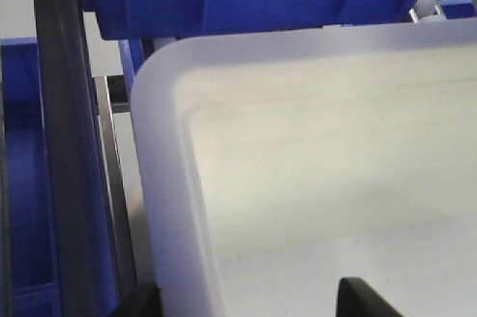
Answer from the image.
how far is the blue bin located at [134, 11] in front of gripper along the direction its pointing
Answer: 35.2 cm
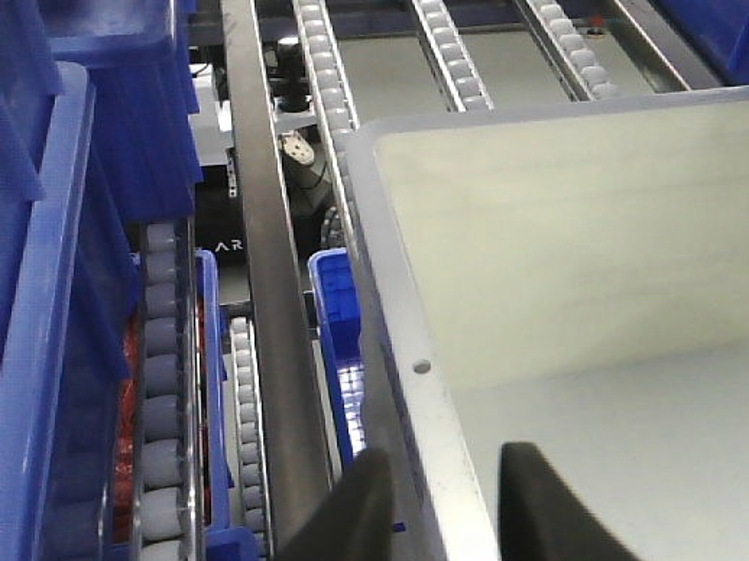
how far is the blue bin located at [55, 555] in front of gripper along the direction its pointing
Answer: 17.7 cm
